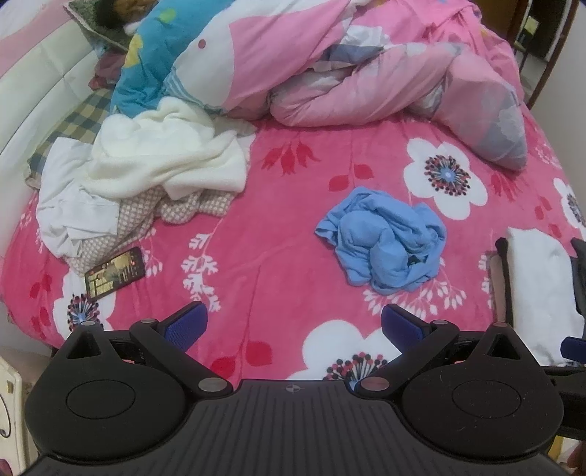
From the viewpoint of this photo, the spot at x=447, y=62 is 19.9 in away.
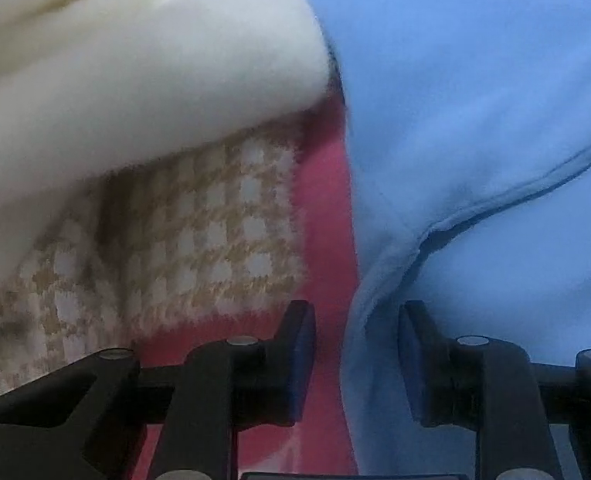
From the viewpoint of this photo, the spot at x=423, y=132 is 6.5 in away.
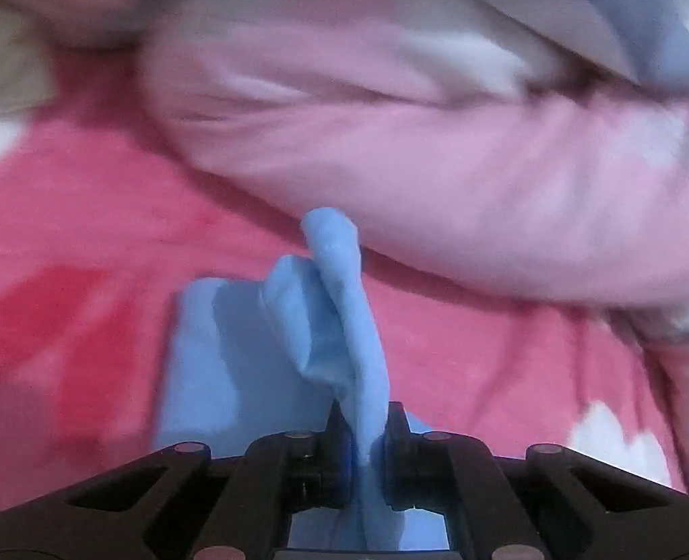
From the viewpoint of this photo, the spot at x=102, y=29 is 7.5 in away.
